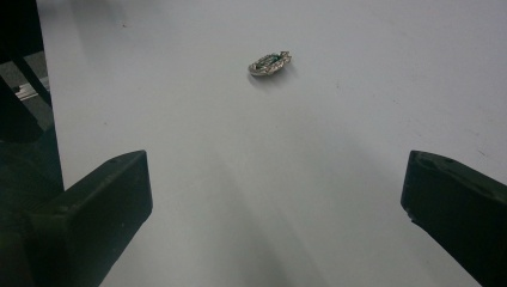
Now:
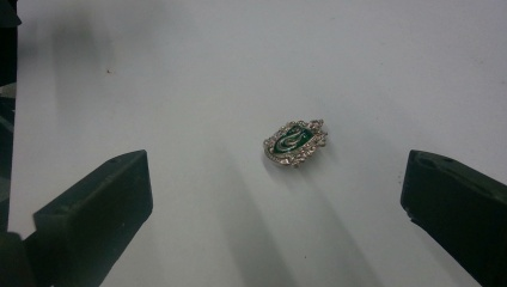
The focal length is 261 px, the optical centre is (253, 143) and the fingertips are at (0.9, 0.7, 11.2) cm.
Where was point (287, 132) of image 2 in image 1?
[265, 58]
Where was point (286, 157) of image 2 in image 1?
[264, 69]
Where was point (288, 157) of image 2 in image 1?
[265, 69]
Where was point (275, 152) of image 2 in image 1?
[257, 68]
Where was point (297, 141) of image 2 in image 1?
[271, 61]
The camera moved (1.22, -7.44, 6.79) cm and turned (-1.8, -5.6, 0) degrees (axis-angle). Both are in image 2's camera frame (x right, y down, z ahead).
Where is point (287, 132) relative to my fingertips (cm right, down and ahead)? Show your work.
Same point in image 1: (265, 58)
Lens distortion: small
Corrected for the turn = (265, 58) rotated by (1.8, 5.6, 0) degrees = (291, 48)
Parallax in y = 48 - 132 = -84 px
Pixels from centre = 48 - 143 = -95 px
Depth = (focal length · move down - pixels from centre · move ahead) / parallax = (261 · (-7.44) - (-95) · 6.79) / (-84) = (-1941.84 - (-645.05)) / (-84) = -1296.79 / (-84) = 15.4 cm
Right of the camera = (x - centre x) · depth / focal length = (287 - 253) · 15.4 / 261 = 2.0 cm
Down from the camera = (y - centre y) · depth / focal length = (132 - 143) · 15.4 / 261 = -0.6 cm
Offset = (right, down, depth) - fingertips = (2.0, -0.6, 15.4) - (0.9, 0.7, 11.2) = (1.1, -1.3, 4.2) cm
Is that point where the fingertips would close? no
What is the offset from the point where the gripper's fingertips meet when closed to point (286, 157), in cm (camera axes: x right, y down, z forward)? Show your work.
Same point in image 1: (264, 69)
Lens distortion: small
Corrected for the turn = (264, 69) rotated by (1.8, 5.6, 0) degrees = (290, 59)
Parallax in y = 59 - 157 = -98 px
Pixels from centre = 59 - 143 = -84 px
Depth = (focal length · move down - pixels from centre · move ahead) / parallax = (261 · (-7.44) - (-84) · 6.79) / (-98) = (-1941.84 - (-570.36)) / (-98) = -1371.48 / (-98) = 14.0 cm
Right of the camera = (x - centre x) · depth / focal length = (286 - 253) · 14.0 / 261 = 1.8 cm
Down from the camera = (y - centre y) · depth / focal length = (157 - 143) · 14.0 / 261 = 0.8 cm
Offset = (right, down, depth) - fingertips = (1.8, 0.8, 14.0) - (0.9, 0.7, 11.2) = (0.9, 0.1, 2.8) cm
Is that point where the fingertips would close? no
